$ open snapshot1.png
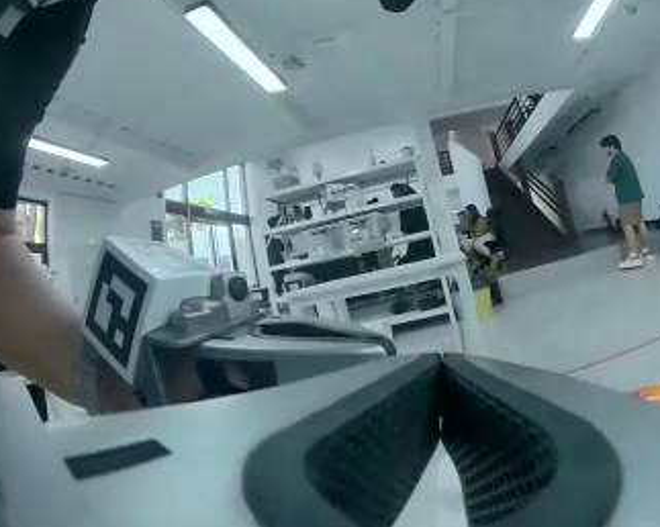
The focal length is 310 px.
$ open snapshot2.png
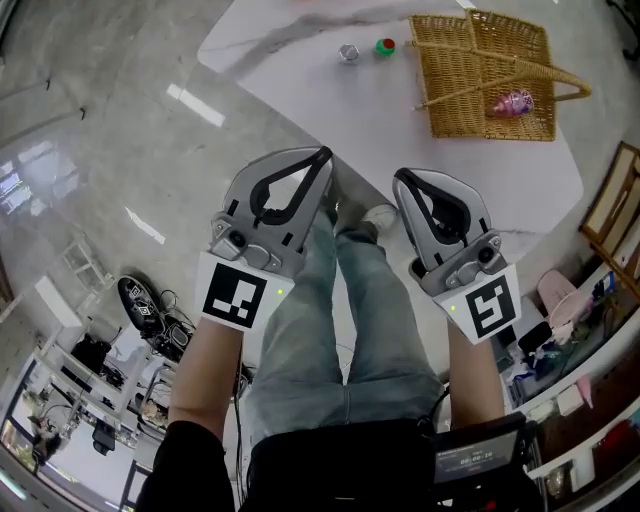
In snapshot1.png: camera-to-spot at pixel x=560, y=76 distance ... 2.9 meters
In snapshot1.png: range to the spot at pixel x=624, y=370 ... 1.0 meters
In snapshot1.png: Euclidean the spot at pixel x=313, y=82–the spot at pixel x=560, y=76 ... 3.3 meters
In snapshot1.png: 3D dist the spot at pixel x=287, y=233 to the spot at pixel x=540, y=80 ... 3.9 meters
